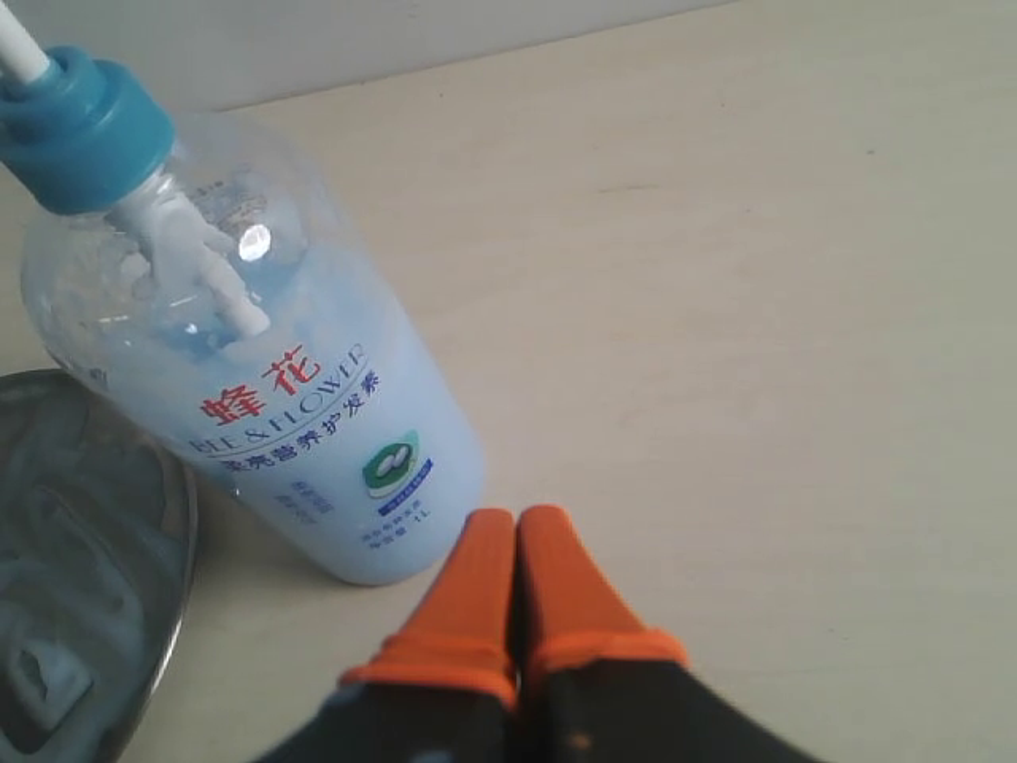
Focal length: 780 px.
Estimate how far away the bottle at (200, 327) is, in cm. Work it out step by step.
Actual size ~ 8.3 cm
Endpoints: (131, 419), (318, 174)
Size in pixels = sqrt((318 - 131)**2 + (419 - 174)**2) = 308 px
Depth = focal length * actual size / size in pixels = 780 * 8.3 / 308 = 21.0 cm
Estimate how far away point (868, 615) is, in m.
0.273
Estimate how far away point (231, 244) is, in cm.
19.6
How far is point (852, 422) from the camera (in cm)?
31.3
